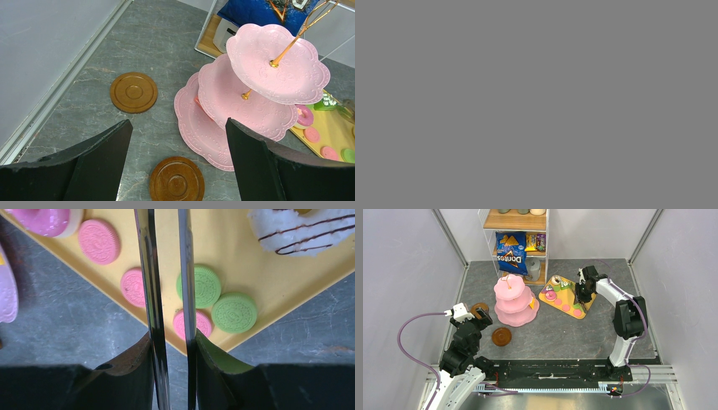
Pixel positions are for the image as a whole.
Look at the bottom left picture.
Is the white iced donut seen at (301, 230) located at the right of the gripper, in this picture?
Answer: yes
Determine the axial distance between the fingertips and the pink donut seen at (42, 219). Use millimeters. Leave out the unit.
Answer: 81
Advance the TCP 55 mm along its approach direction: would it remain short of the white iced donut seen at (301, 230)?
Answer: no
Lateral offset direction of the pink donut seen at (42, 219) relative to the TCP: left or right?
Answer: left
